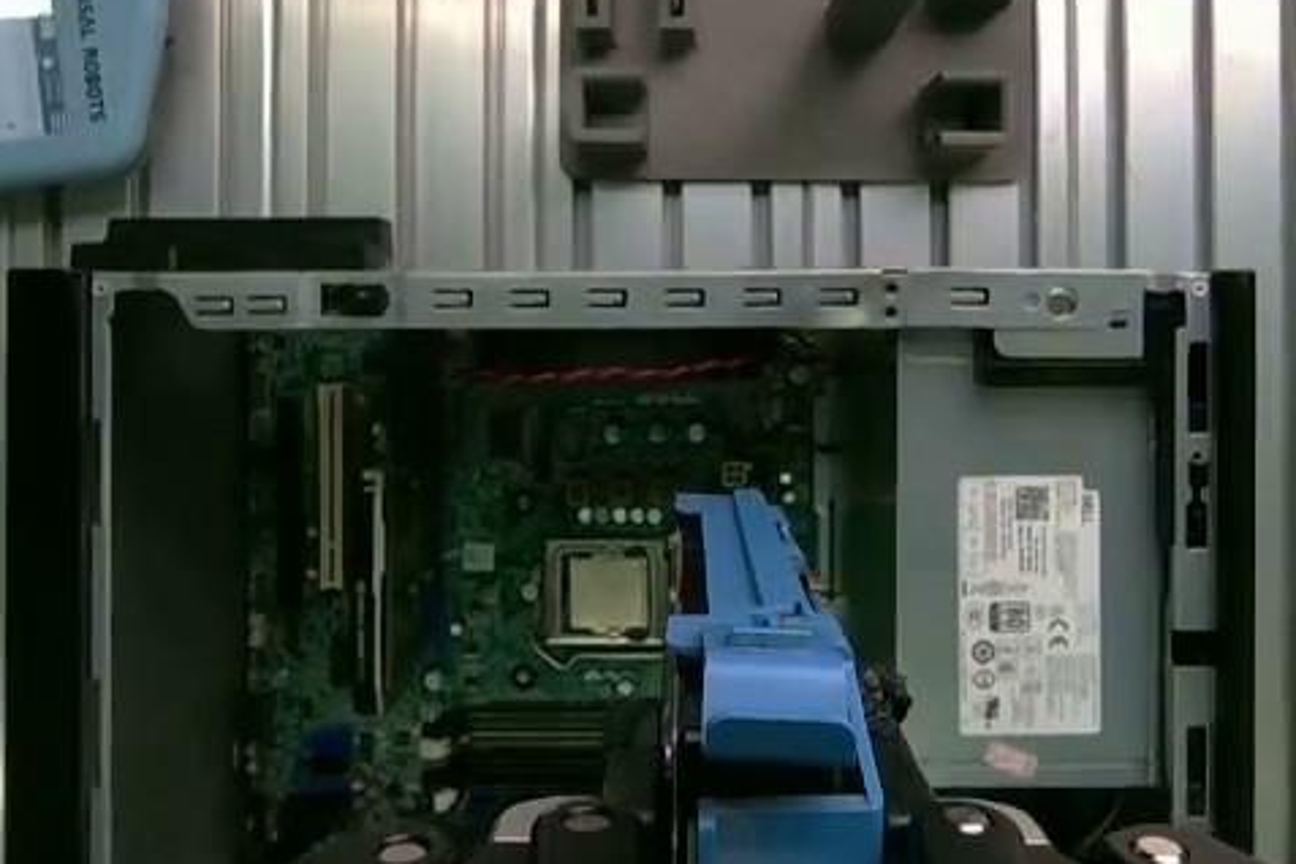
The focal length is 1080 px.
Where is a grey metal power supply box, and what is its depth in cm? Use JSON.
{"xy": [1020, 487], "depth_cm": 32.1}
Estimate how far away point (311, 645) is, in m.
0.459
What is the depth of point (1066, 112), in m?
0.479
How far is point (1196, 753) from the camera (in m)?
0.311
